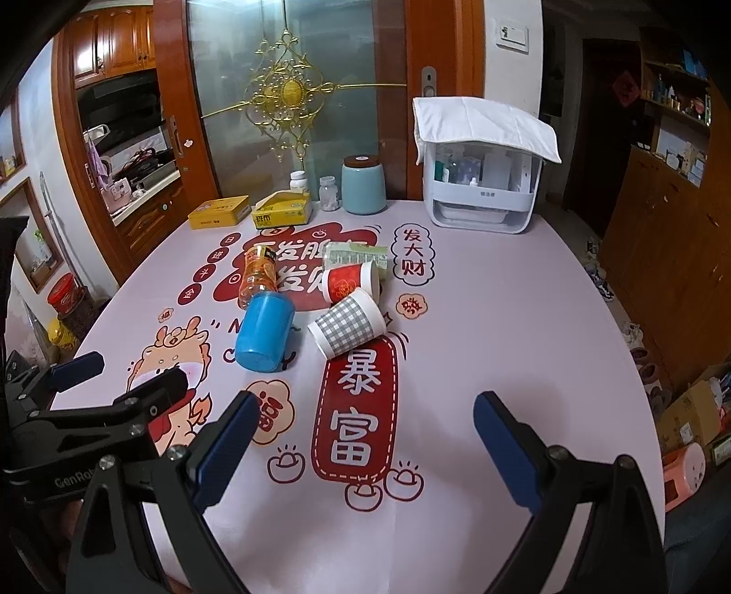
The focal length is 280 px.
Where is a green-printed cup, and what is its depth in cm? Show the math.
Position in the image: (358, 255)
Endpoints: (321, 252), (388, 263)
Span in the image = √((388 − 321)² + (263 − 252)²) = 68 px
Physical span ≈ 10.9 cm
Depth = focal length × physical span / span in the image = 280 × 10.9 / 68 = 44.9 cm
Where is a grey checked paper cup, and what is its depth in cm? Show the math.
Position in the image: (349, 323)
Endpoints: (316, 343), (378, 306)
Span in the image = √((378 − 316)² + (343 − 306)²) = 72 px
Physical span ≈ 8.8 cm
Depth = focal length × physical span / span in the image = 280 × 8.8 / 72 = 34.2 cm
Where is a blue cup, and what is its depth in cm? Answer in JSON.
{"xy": [265, 331], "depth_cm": 34.1}
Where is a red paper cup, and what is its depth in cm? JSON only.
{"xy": [349, 283], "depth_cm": 39.7}
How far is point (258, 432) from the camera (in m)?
0.298
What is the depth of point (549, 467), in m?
0.068
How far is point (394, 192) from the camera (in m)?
0.739
